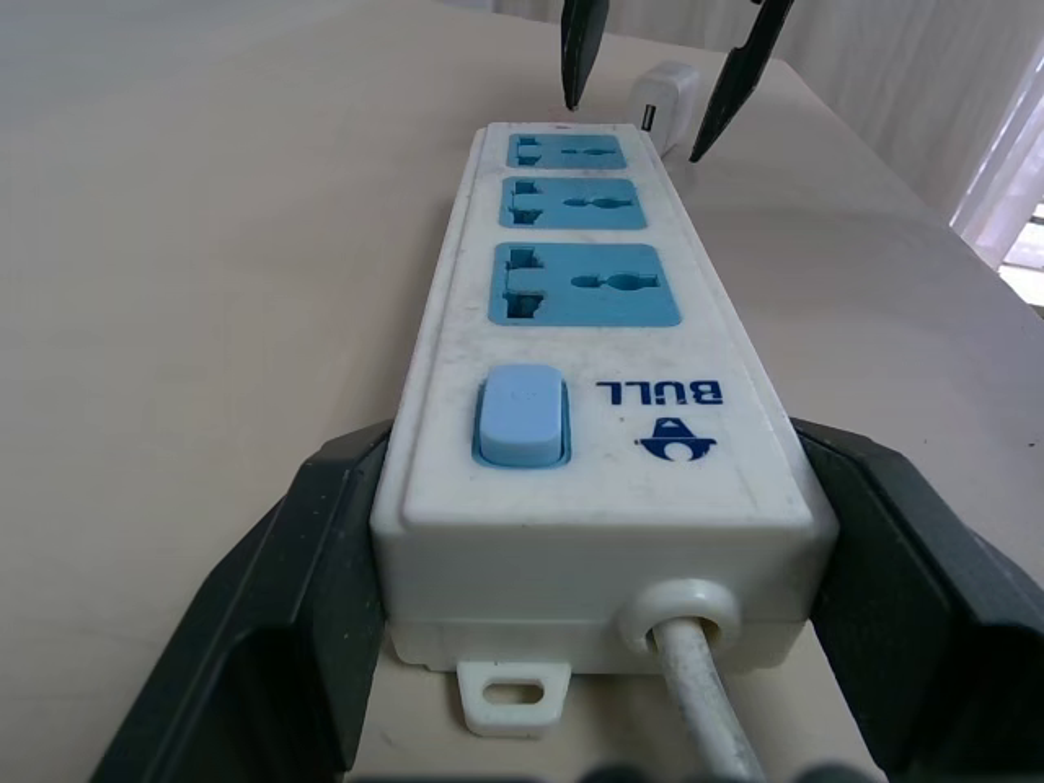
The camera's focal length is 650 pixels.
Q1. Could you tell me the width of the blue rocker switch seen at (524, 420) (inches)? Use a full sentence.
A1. Measured across, the blue rocker switch seen at (524, 420) comes to 0.5 in.

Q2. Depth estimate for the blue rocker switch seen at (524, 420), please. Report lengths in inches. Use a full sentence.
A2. The blue rocker switch seen at (524, 420) has a depth from the camera of 3.3 in.

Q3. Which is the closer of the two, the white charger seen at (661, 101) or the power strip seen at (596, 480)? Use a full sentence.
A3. The white charger seen at (661, 101) and the power strip seen at (596, 480) differ in depth, and the closer of them is the power strip.

